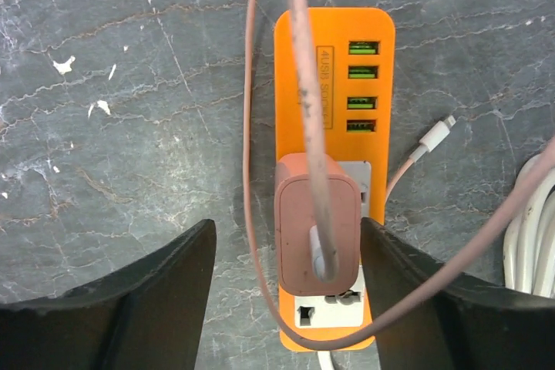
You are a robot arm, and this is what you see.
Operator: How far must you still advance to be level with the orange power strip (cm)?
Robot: 4.9 cm
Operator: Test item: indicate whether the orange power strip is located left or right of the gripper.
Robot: Right
